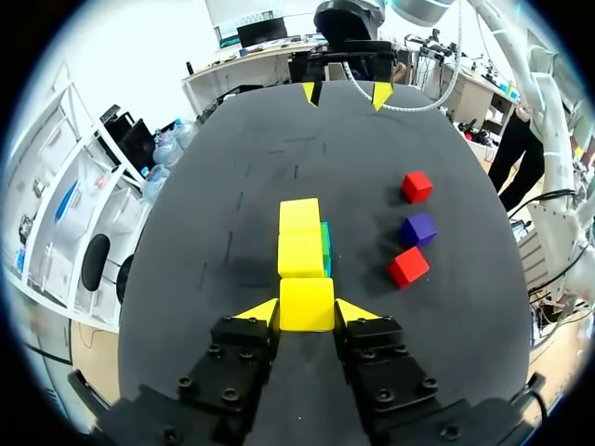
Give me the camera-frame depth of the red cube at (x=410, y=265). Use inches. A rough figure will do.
Approximately 7 in.
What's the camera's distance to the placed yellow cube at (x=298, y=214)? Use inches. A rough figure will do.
6 in or so.
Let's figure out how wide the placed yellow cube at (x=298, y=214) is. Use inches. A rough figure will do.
It's about 1 in across.
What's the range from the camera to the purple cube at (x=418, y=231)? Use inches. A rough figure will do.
8 in.
